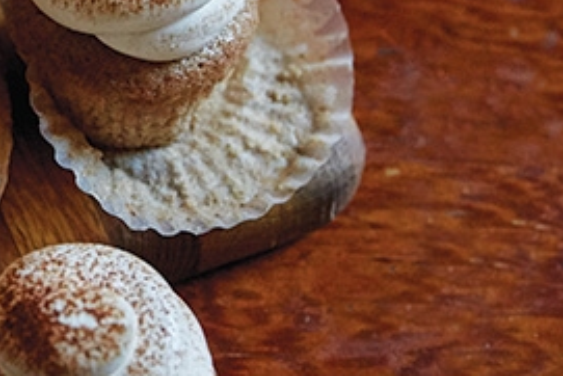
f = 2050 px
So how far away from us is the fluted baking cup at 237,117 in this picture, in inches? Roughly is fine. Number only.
21

